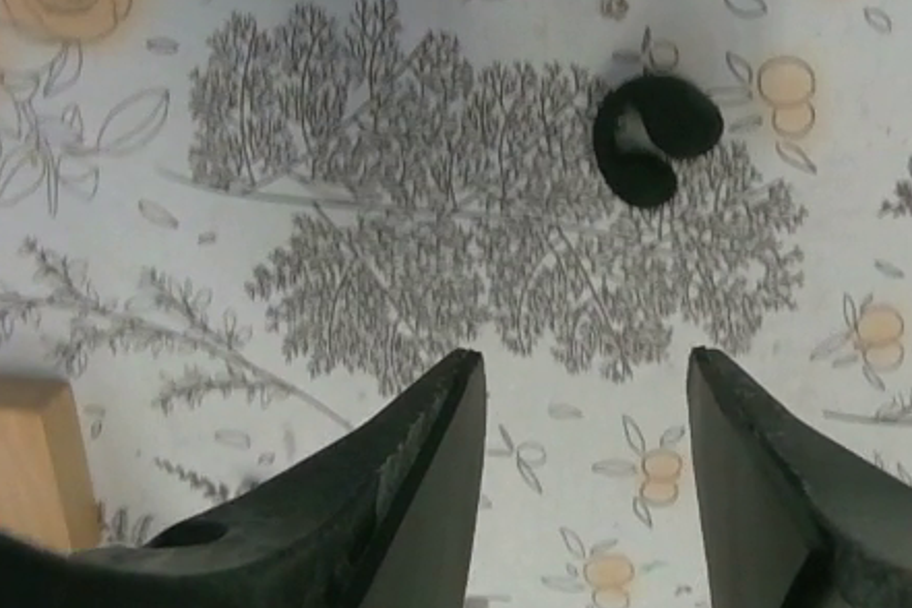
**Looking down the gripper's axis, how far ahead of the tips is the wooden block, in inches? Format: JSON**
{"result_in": 0.8}

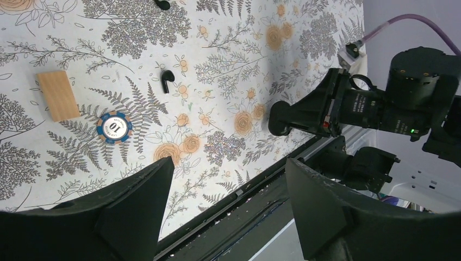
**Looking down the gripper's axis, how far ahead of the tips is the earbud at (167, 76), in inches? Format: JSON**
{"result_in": 7.0}

